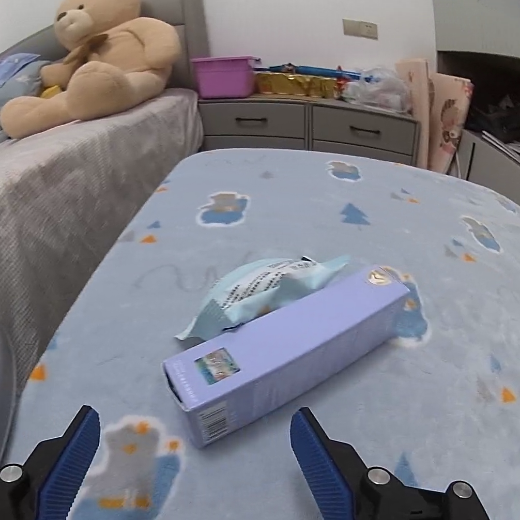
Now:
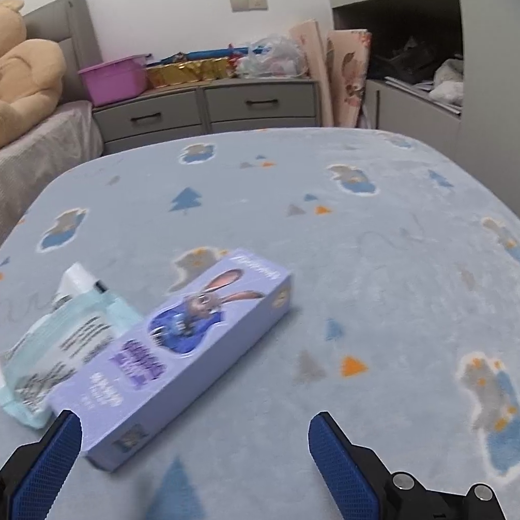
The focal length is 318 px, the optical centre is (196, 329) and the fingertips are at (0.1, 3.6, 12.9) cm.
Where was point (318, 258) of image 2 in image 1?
[475, 300]
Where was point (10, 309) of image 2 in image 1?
[178, 276]
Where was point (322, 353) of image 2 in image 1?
[490, 381]
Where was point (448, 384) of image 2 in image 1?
out of view
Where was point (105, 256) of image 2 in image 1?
[290, 248]
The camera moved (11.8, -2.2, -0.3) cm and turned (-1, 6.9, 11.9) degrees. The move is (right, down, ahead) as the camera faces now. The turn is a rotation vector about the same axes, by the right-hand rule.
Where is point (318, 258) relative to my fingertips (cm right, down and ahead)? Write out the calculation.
In image 1: (475, 300)
Lens distortion: too large to triangulate
Depth by eye ≈ 23.0 cm
Right of the camera ≈ 9.5 cm
Down from the camera ≈ -5.5 cm
From the fingertips = (right, down, depth) − fingertips = (9.5, -5.5, 23.0) − (0.1, 3.6, 12.9) = (9.4, -9.1, 10.1) cm
Is that point where the fingertips would close? no
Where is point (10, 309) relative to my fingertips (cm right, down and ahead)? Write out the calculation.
In image 1: (178, 276)
Lens distortion: too large to triangulate
Depth by eye ≈ 25.7 cm
Right of the camera ≈ -17.2 cm
Down from the camera ≈ -1.8 cm
From the fingertips = (right, down, depth) − fingertips = (-17.2, -1.8, 25.7) − (0.1, 3.6, 12.9) = (-17.3, -5.4, 12.8) cm
Is that point where the fingertips would close? no
